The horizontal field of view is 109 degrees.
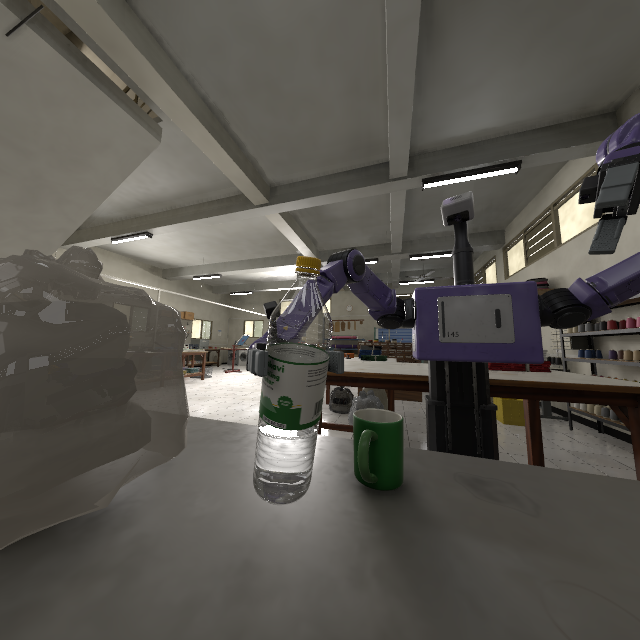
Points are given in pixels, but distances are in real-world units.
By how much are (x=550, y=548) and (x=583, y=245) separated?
15.344 feet

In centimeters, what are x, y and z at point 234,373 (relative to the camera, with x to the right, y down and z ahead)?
(-308.1, 192.8, 818.9)

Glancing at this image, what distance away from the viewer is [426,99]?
8.498 feet

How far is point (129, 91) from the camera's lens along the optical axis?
3.200 meters

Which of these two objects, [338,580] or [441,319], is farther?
[441,319]

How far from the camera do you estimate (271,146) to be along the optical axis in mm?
3239

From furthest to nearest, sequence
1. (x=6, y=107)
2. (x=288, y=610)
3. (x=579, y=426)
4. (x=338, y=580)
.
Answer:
1. (x=579, y=426)
2. (x=6, y=107)
3. (x=338, y=580)
4. (x=288, y=610)

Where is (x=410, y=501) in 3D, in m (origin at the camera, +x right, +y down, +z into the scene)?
(0.122, 0.245, 0.307)

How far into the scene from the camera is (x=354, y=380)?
1283mm

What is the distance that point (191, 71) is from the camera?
2.364 m

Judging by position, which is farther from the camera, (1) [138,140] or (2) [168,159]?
(2) [168,159]

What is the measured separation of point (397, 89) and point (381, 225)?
3.134 meters

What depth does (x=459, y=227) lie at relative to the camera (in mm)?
793

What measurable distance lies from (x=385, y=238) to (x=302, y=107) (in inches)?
148.22

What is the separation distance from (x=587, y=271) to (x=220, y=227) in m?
6.716

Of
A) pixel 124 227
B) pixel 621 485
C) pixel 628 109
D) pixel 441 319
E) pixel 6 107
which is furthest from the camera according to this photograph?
pixel 124 227

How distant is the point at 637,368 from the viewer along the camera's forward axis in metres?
2.489

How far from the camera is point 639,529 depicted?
26.6 centimetres

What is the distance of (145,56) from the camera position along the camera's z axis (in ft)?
6.657

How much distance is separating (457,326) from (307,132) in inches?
136.19

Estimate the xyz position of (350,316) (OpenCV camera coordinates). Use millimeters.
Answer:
(1368, -157, 10195)

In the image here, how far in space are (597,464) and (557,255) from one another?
311.1 cm

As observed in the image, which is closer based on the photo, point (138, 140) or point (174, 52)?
point (174, 52)
